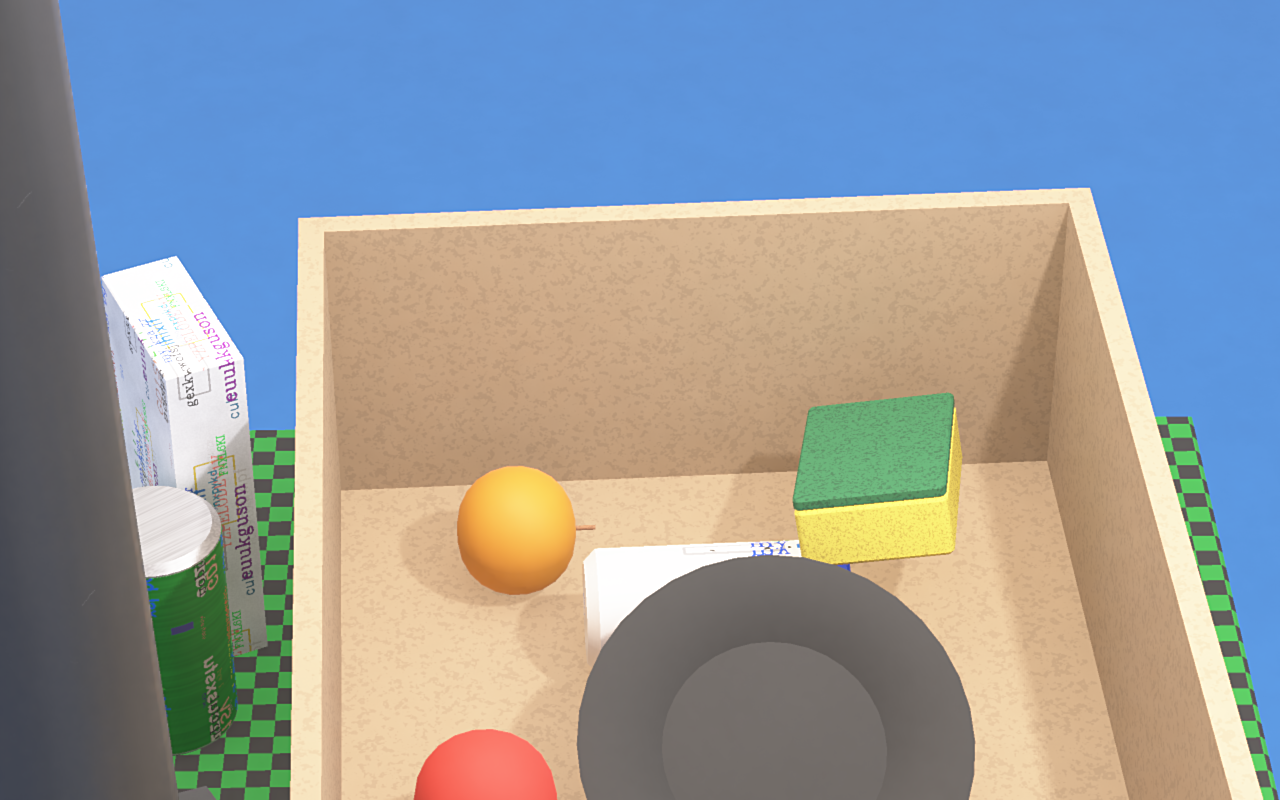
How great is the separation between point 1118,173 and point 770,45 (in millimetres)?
370

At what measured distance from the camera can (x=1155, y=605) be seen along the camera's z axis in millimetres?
1667

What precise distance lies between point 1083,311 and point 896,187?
1438mm

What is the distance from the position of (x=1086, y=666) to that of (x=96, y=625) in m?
0.618

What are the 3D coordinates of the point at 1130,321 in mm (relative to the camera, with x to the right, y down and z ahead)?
(413, -66, 3099)

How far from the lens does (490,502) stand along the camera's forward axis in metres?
1.836

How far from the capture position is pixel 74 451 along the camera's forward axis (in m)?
1.352

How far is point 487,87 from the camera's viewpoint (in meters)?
3.383

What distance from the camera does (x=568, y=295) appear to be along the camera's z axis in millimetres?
1870

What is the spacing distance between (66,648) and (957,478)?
0.587 m

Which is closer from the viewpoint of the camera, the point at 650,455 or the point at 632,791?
the point at 632,791

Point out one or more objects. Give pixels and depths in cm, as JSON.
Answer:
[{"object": "sponge", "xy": [879, 480], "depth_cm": 177.7}]

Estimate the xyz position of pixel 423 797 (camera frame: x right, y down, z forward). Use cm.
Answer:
(-9.9, 18.2, 168.0)

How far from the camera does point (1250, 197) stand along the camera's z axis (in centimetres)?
324.2

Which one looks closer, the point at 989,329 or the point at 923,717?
the point at 923,717

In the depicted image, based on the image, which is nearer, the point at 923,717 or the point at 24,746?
the point at 24,746

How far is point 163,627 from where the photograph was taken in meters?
1.728

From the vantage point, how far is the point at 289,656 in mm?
1840
